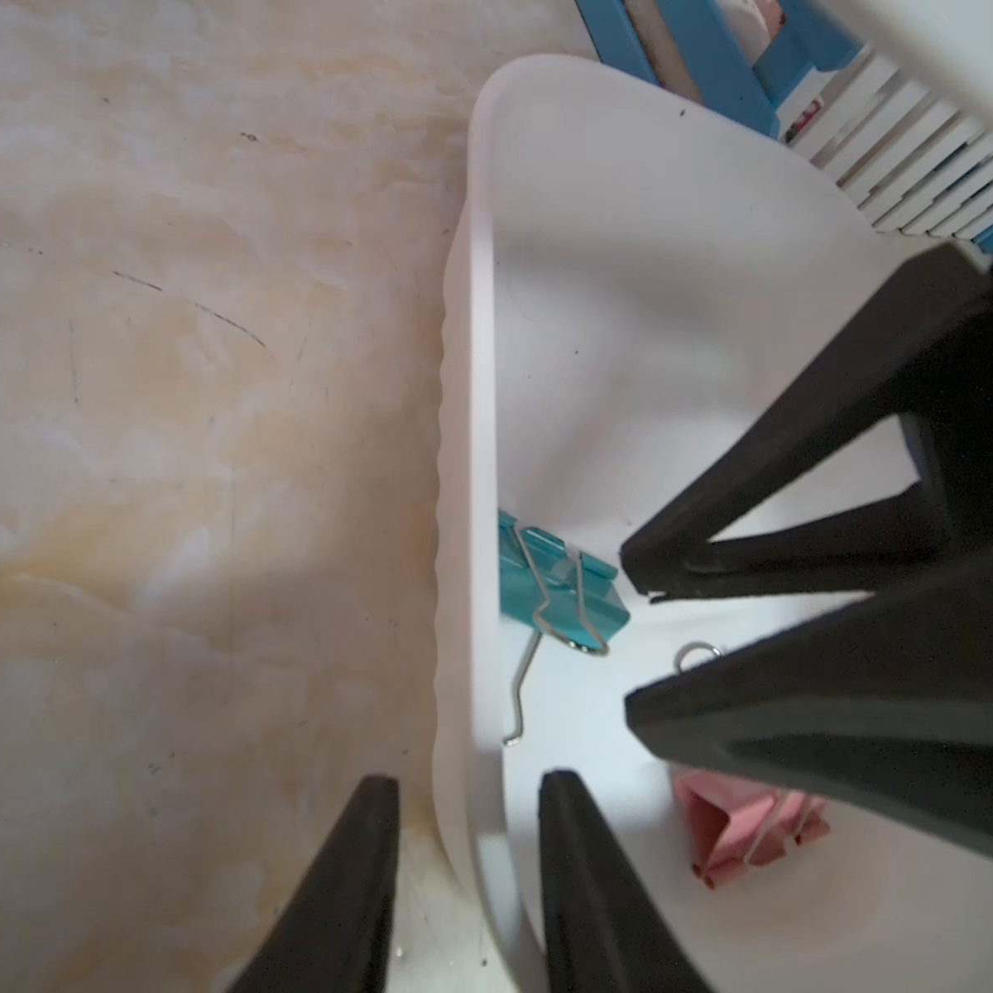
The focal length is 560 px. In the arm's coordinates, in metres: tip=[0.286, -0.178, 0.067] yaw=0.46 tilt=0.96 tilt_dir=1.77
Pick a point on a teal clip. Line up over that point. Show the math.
Teal clip: at (555, 584)
Where the gripper would land: (457, 804)
Gap right in the picture ~ 0.049 m
Gap up in the picture ~ 0.054 m
Picture right, in the arm's axes = (cos(yaw), sin(yaw)) = (cos(0.46), sin(0.46)) = (0.896, 0.444)
Picture up, in the arm's axes = (-sin(yaw), cos(yaw)) = (-0.444, 0.896)
Move = gap right * picture right + gap up * picture up = 0.049 * (0.896, 0.444) + 0.054 * (-0.444, 0.896) = (0.020, 0.070) m
Target = tip + move = (0.286, -0.178) + (0.020, 0.070) = (0.306, -0.108) m
Distance to move = sqrt(0.020**2 + 0.070**2) = 0.073 m
Lined up already (within 0.02 m)? 0.073 >= 0.02, so no
